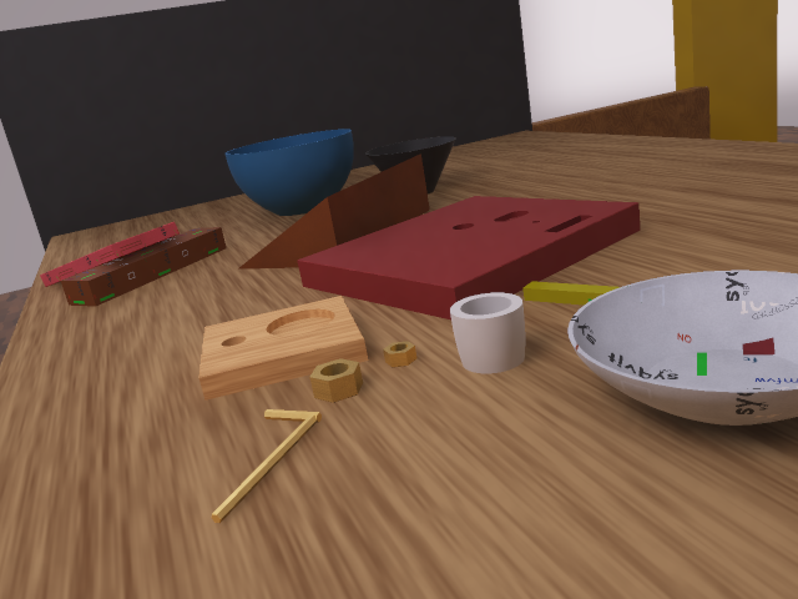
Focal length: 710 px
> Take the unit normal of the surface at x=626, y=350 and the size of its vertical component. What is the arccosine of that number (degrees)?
approx. 38°
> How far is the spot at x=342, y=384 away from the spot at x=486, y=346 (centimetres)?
approx. 6.2 centimeters
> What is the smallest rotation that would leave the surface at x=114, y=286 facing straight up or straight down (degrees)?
approx. 90°
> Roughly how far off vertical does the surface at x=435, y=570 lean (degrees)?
approx. 90°
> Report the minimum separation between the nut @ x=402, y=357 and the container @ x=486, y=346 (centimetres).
approx. 2.1 centimeters
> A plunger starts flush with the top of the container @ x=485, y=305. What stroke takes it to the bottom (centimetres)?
approx. 2.3 centimeters
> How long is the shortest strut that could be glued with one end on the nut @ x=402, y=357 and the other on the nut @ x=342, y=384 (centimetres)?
approx. 1.7 centimeters
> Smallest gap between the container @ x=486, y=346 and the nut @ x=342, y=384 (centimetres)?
approx. 4.3 centimeters
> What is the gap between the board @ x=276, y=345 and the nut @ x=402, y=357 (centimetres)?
approx. 1.0 centimeters
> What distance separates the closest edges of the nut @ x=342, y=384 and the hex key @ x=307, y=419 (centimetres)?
approx. 1.3 centimeters
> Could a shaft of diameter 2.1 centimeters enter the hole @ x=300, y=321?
yes
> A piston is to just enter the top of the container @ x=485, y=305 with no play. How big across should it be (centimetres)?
approx. 2.2 centimeters
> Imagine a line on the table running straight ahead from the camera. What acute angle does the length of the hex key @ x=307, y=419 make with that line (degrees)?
approx. 26°
